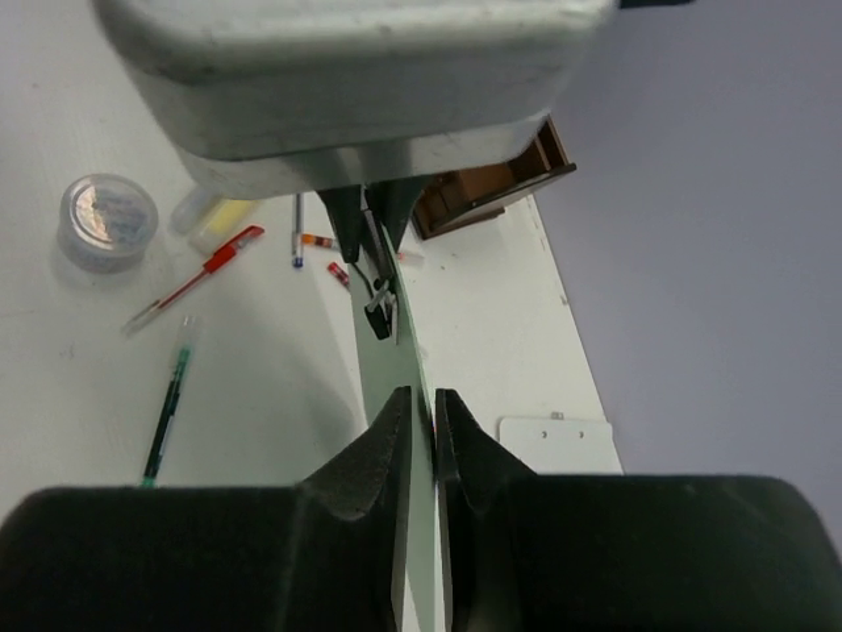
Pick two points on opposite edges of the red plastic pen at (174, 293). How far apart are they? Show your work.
Physical size ~ 14.4 cm
Endpoints: (125, 333), (259, 227)
Size in the image = sqrt((259 - 125)**2 + (333 - 227)**2) = 171 px
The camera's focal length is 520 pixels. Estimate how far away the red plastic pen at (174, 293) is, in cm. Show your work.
Distance = focal length * physical size / size in the image = 520 * 14.4 / 171 = 43.8 cm
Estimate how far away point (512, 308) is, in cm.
66.3
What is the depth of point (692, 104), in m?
0.560
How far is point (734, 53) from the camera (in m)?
0.520
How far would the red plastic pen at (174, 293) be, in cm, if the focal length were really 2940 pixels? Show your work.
Distance = focal length * physical size / size in the image = 2940 * 14.4 / 171 = 247.6 cm
